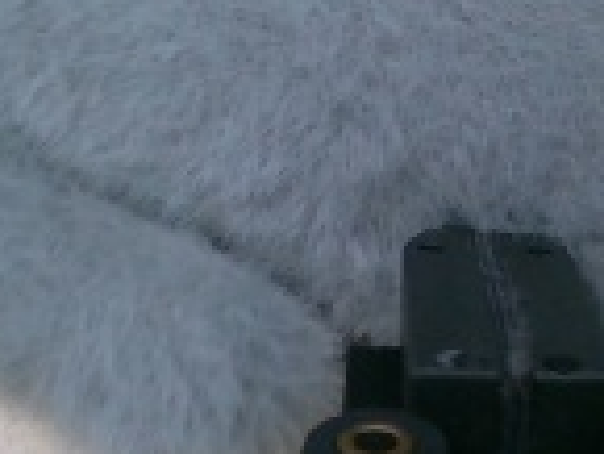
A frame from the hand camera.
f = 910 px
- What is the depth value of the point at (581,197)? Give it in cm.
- 9.0 cm.
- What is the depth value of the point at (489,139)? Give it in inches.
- 3.6 in.
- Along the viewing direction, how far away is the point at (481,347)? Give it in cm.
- 7.3 cm.
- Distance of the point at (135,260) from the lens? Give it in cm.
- 10.9 cm.
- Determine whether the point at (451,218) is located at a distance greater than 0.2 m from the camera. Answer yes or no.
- No.
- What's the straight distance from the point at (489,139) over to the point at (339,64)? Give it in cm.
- 2.5 cm.
